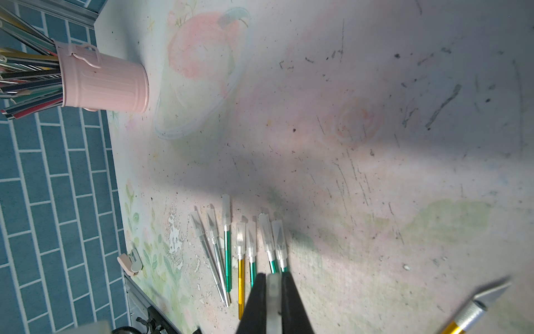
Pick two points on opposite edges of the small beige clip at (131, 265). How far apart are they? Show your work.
True size ≈ 5.9 cm
Opposite edges: (126, 254), (136, 274)
Apparent size = √((136 - 126)² + (274 - 254)²) = 22 px
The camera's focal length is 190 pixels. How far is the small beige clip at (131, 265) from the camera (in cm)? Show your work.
Distance = focal length · true size / apparent size = 190 · 5.9 / 22 = 51.0 cm
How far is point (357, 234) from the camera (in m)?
0.17
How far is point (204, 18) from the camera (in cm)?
24.9
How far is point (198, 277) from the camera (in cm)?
34.3
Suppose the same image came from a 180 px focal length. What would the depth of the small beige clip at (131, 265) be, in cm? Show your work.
Distance = focal length · true size / apparent size = 180 · 5.9 / 22 = 48.3 cm
